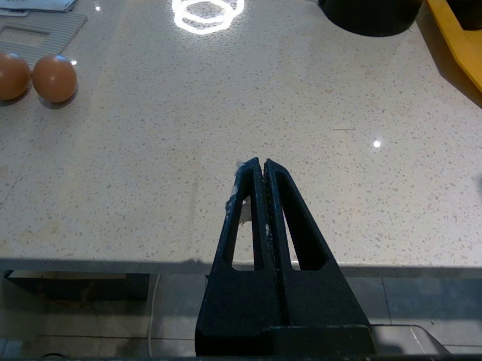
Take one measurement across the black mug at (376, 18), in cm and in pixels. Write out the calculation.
Physical size ≈ 11.5 cm
Endpoints: (328, 18), (414, 18)
Size in pixels = 414 − 328 = 86 px
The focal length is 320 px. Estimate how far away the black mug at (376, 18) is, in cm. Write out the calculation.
Depth = focal length × physical size ÷ size in pixels = 320 × 11.5 ÷ 86 = 42.8 cm
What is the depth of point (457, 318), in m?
1.045
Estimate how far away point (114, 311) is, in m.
1.080
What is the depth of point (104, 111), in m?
0.372
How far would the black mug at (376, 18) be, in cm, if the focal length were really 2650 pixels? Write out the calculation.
Depth = focal length × physical size ÷ size in pixels = 2650 × 11.5 ÷ 86 = 354.4 cm
